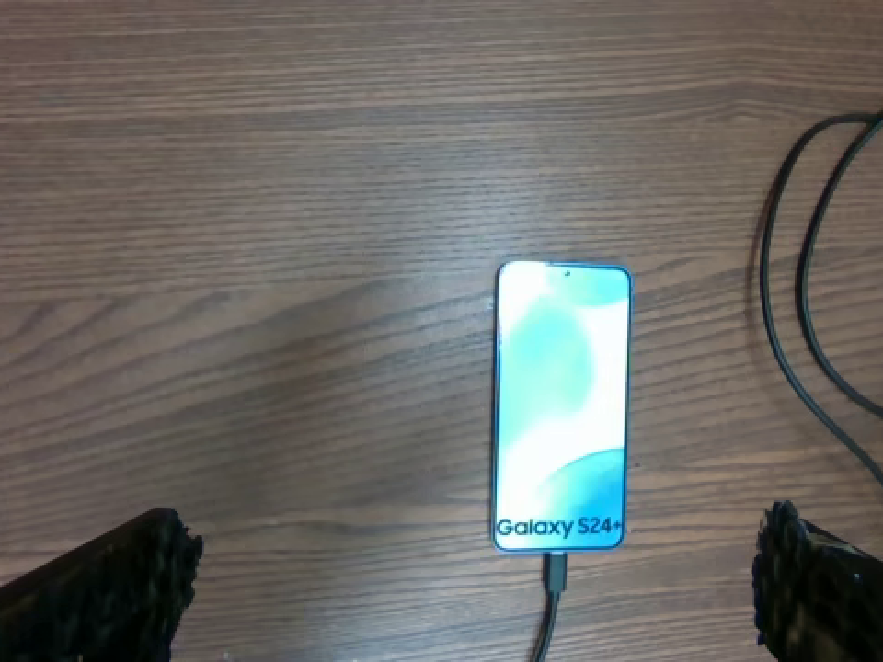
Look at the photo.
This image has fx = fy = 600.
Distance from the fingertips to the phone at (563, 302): 243 mm.
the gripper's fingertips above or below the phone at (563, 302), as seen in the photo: Below.
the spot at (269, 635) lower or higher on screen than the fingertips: Lower.
